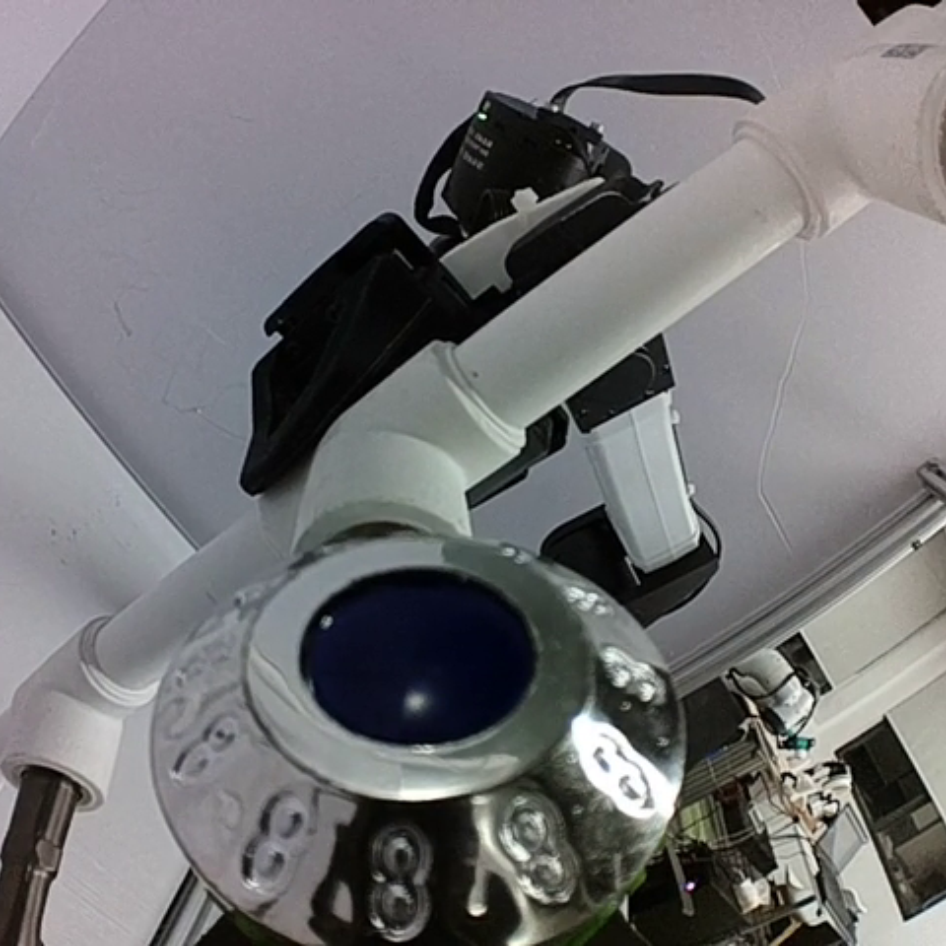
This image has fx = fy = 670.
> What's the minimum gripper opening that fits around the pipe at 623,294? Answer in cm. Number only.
2.7
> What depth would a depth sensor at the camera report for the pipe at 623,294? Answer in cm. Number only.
15.4
